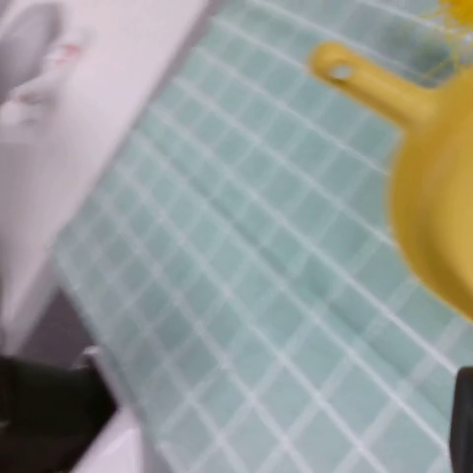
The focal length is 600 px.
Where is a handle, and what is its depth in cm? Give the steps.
Location: (401, 101)
Opposite edges: (363, 103), (380, 67)
Span in pixels = √((380 − 363)² + (103 − 67)²) = 40 px
Real span ≈ 2.7 cm
Depth = focal length × real span ÷ span in pixels = 600 × 2.7 ÷ 40 = 40.5 cm
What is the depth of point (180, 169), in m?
0.60
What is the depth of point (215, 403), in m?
0.47
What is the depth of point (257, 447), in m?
0.44
